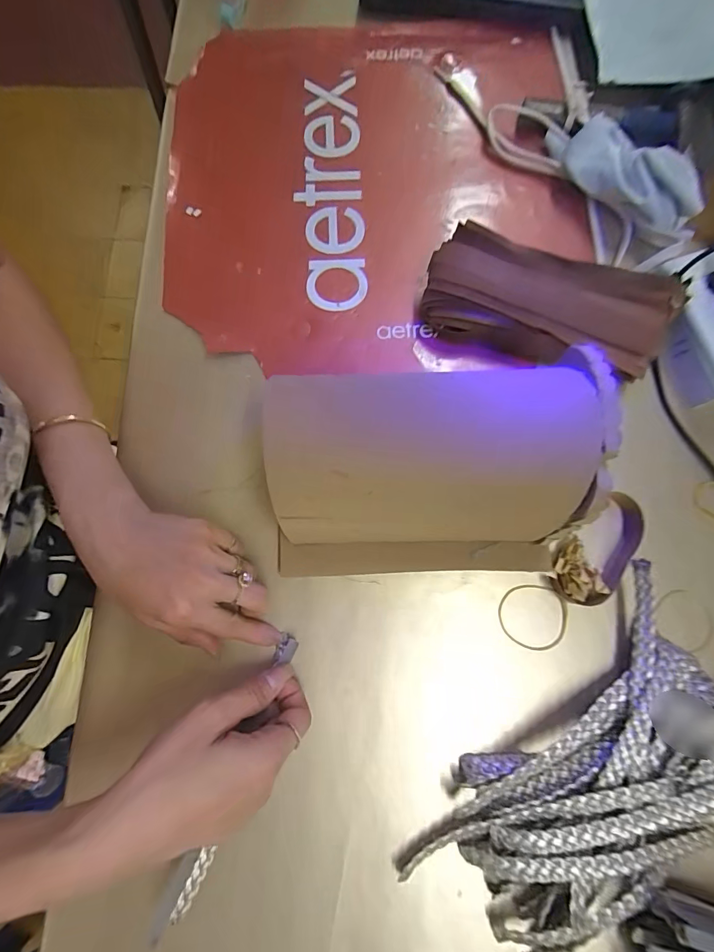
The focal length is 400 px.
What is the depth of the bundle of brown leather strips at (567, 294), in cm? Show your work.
Endpoints: (427, 269), (666, 335)
Real size ≈ 20.1 cm
Size in the image = √((666 - 427)² + (335 - 269)²) = 248 px
Depth = focal length · real size / size in the image = 400 · 20.1 / 248 = 32.4 cm
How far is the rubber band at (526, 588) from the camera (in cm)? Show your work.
Endpoints: (497, 617), (568, 617)
Real size ≈ 5.5 cm
Size in the image = 568 - 497 = 71 px
Depth = focal length · real size / size in the image = 400 · 5.5 / 71 = 31.0 cm
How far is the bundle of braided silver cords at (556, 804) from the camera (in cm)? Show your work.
Endpoints: (653, 595), (399, 881)
Real size ≈ 25.9 cm
Size in the image = √((653 - 399)² + (881 - 595)²) = 383 px
Depth = focal length · real size / size in the image = 400 · 25.9 / 383 = 27.0 cm
